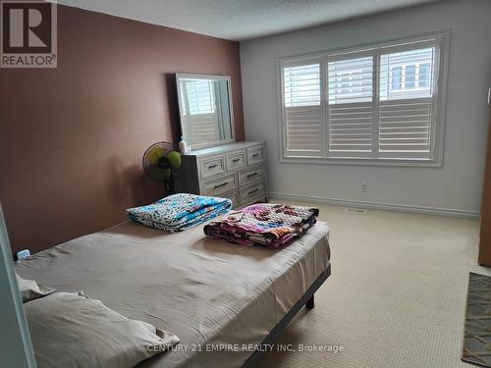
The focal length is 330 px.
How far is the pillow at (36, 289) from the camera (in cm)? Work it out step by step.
Edges: (18, 289), (54, 289)
Physical size ≈ 14.1 cm
Size in pixels = 54 − 18 = 36 px
Depth = focal length × physical size ÷ size in pixels = 330 × 14.1 ÷ 36 = 129.2 cm
